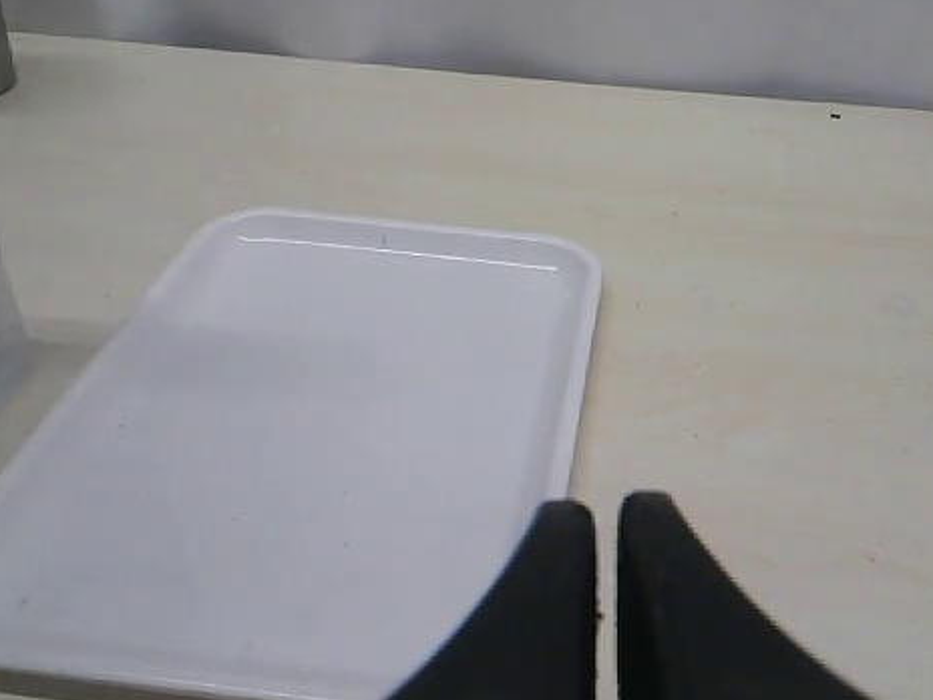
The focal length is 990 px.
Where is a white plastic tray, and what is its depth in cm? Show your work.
Pixel: (290, 477)
Edge pixels: (43, 424), (564, 491)
Span in pixels = sqrt((564 - 43)**2 + (491 - 424)**2) = 525 px
Real span ~ 20.7 cm
Distance = focal length * real span / span in pixels = 990 * 20.7 / 525 = 39.0 cm
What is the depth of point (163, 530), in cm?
36.2
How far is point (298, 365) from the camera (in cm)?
43.8
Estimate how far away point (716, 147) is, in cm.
63.0
